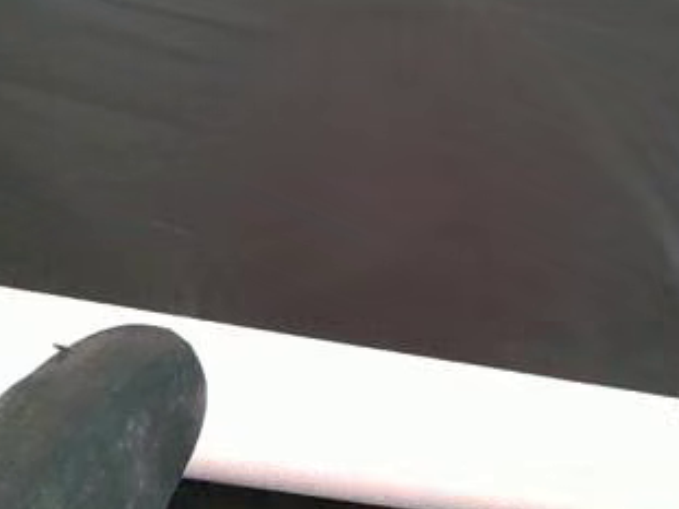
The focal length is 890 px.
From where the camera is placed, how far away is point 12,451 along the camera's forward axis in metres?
0.071

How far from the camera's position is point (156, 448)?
87 millimetres

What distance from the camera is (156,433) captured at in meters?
0.087

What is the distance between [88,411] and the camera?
0.078 m

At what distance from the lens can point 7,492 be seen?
0.217ft

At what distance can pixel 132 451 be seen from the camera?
8.1 cm

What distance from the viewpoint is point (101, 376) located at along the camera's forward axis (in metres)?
0.083
